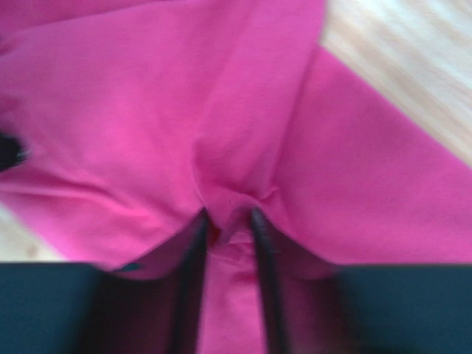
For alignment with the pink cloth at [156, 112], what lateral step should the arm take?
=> Left: 4.1 cm
